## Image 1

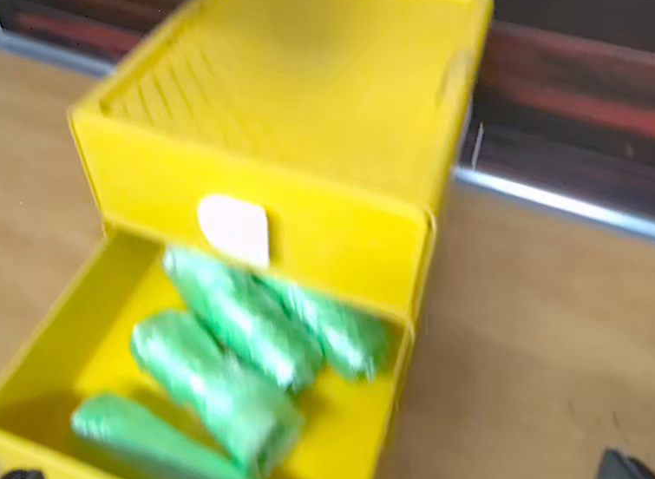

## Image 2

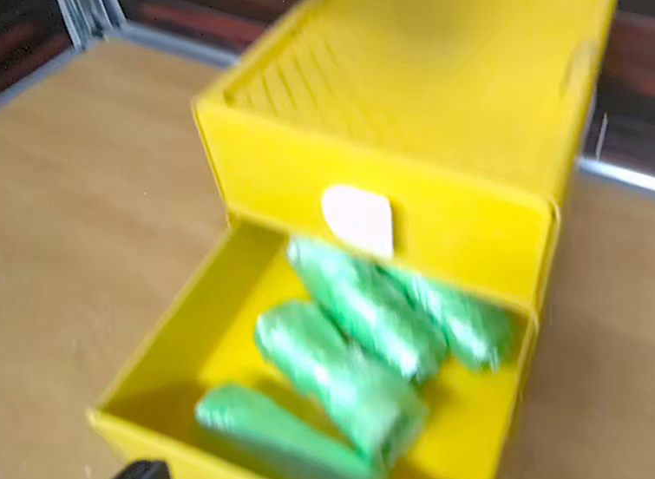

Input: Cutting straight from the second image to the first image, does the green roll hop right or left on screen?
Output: Left
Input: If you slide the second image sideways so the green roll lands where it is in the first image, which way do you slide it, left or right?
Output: Left
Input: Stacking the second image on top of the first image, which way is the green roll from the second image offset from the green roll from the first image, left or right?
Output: Right
